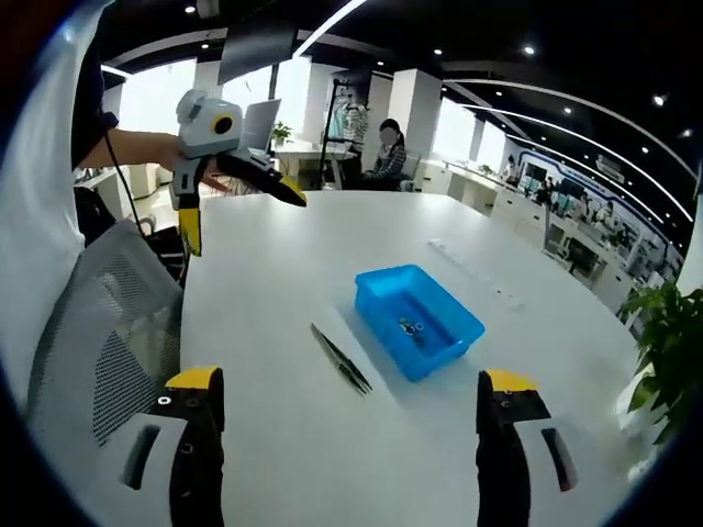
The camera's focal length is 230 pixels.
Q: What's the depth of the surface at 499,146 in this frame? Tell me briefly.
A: Maybe 474.3 cm.
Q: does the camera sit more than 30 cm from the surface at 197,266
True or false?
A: true
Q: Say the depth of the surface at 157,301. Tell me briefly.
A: I'd say 24.8 cm.
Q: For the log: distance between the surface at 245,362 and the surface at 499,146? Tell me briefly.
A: About 700.4 cm, straight-line.
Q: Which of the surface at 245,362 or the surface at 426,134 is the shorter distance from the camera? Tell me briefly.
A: That's the surface at 245,362.
